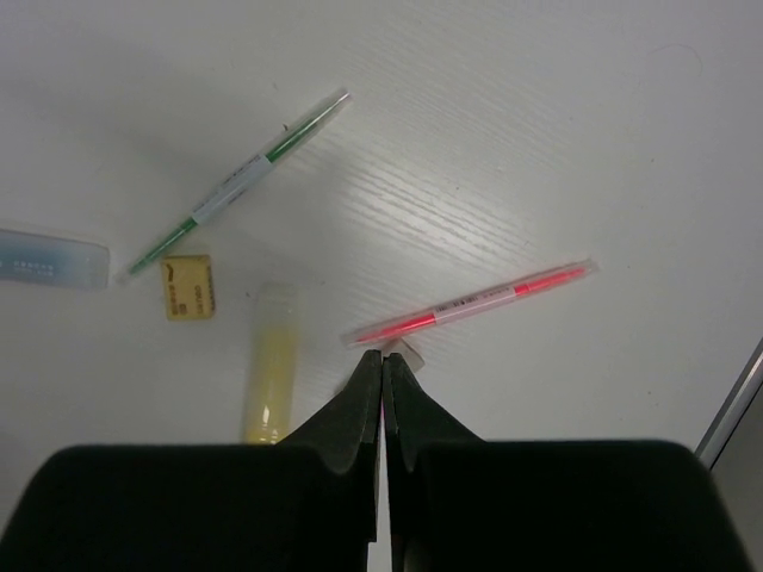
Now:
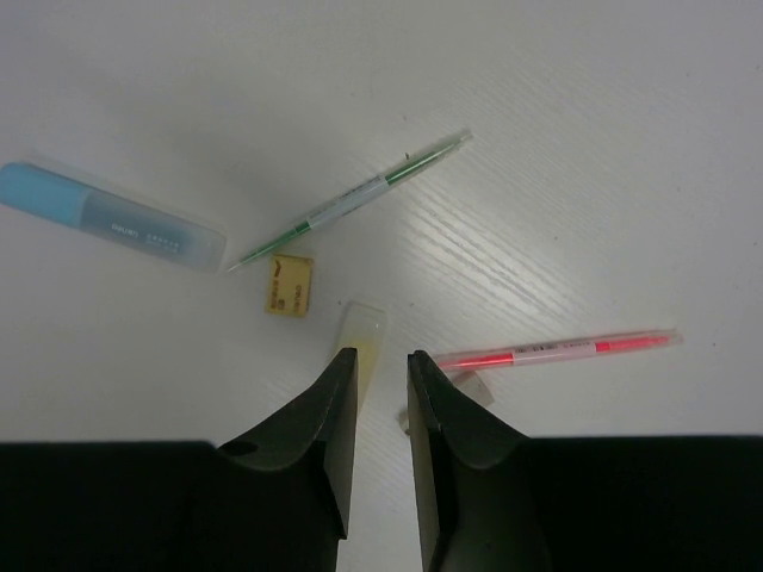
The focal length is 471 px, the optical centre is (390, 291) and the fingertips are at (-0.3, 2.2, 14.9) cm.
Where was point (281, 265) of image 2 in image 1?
[174, 268]
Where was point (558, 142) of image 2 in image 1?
[441, 87]
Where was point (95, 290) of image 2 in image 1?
out of view
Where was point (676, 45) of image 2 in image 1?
out of view
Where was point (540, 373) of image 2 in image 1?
[465, 326]
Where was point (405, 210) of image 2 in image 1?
[296, 185]
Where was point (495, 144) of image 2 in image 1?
[376, 100]
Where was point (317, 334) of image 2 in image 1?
[229, 333]
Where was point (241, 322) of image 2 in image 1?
[146, 335]
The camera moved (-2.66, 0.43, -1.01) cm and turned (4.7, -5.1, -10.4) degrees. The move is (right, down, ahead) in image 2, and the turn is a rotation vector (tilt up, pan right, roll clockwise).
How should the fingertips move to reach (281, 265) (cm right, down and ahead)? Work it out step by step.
Same point in image 1: (174, 268)
Lens distortion: small
With the camera's turn undone = (174, 268) rotated by (-4.7, 5.1, 10.4) degrees = (227, 273)
Disparity in x = 227 - 281 = -54 px
Pixels from centre = 227 - 390 = -163 px
Depth = (focal length * move right - pixels from centre * move ahead) / disparity = (471 * (-2.66) - (-163) * (-1.01)) / (-54) = (-1252.86 - 164.63) / (-54) = -1417.49 / (-54) = 26.2 cm
Right of the camera = (x - centre x) * depth / focal length = (281 - 390) * 26.2 / 471 = -6.1 cm
Down from the camera = (y - centre y) * depth / focal length = (265 - 291) * 26.2 / 471 = -1.4 cm
From the fingertips = (right, down, depth) - fingertips = (-6.1, -1.4, 26.2) - (-0.3, 2.2, 14.9) = (-5.8, -3.6, 11.3) cm
Between the fingers? no
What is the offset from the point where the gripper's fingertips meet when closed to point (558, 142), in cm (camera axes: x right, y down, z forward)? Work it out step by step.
Same point in image 1: (441, 87)
Lens distortion: small
With the camera's turn undone = (441, 87) rotated by (-4.7, 5.1, 10.4) degrees = (514, 144)
Disparity in x = 514 - 558 = -44 px
Pixels from centre = 514 - 390 = 124 px
Depth = (focal length * move right - pixels from centre * move ahead) / disparity = (471 * (-2.66) - 124 * (-1.01)) / (-44) = (-1252.86 - (-125.24)) / (-44) = -1127.62 / (-44) = 25.6 cm
Right of the camera ≈ 9.2 cm
Down from the camera ≈ -8.2 cm
From the fingertips = (right, down, depth) - fingertips = (9.2, -8.2, 25.6) - (-0.3, 2.2, 14.9) = (9.5, -10.4, 10.7) cm
Between the fingers? no
